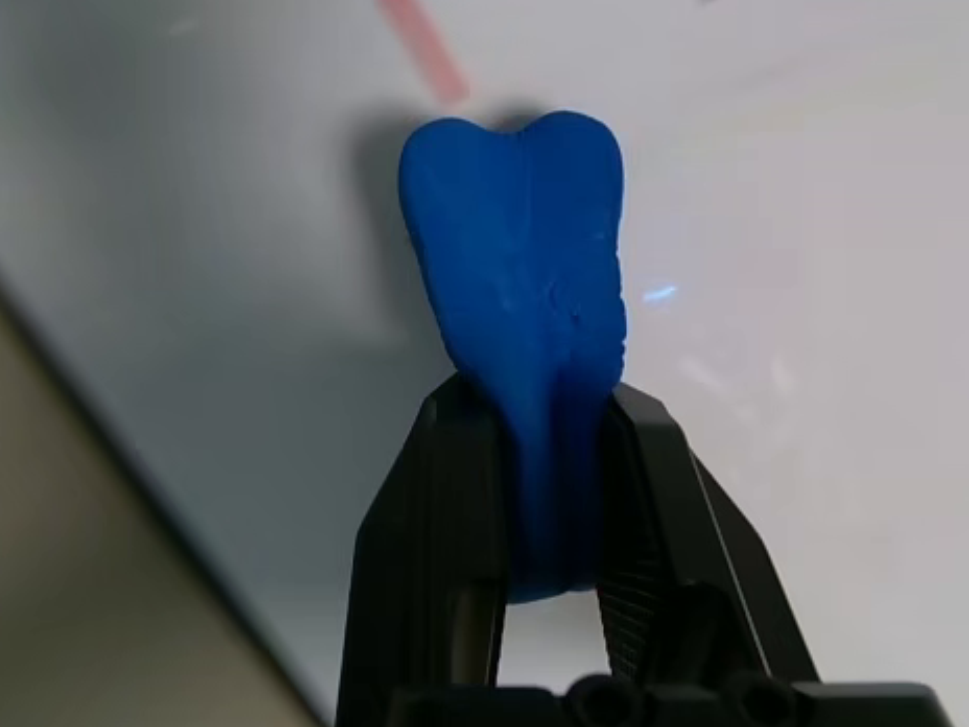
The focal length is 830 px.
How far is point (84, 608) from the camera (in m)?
0.172
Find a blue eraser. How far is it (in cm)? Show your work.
Location: (510, 214)
Endpoints: (507, 134), (538, 597)
Span in pixels = √((538 - 507)² + (597 - 134)²) = 464 px
Actual span ≈ 6.7 cm
Distance from the camera = focal length × actual span / span in pixels = 830 × 6.7 / 464 = 12.0 cm
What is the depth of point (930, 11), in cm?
14.8
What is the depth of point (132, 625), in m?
0.174
